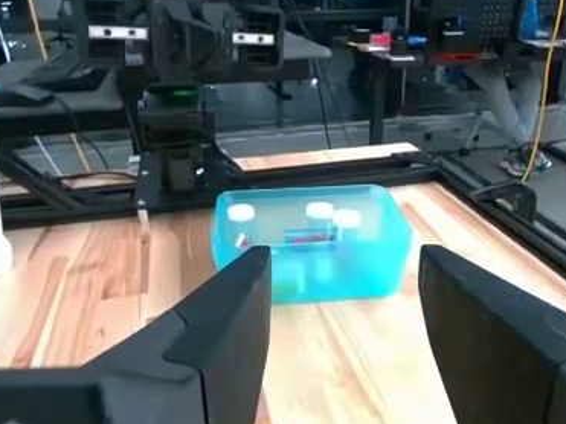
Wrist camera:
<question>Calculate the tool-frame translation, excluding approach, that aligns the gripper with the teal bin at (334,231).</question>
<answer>right: 16 millimeters, then down: 154 millimeters</answer>
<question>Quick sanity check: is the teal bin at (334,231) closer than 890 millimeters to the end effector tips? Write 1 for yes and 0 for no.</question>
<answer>1</answer>
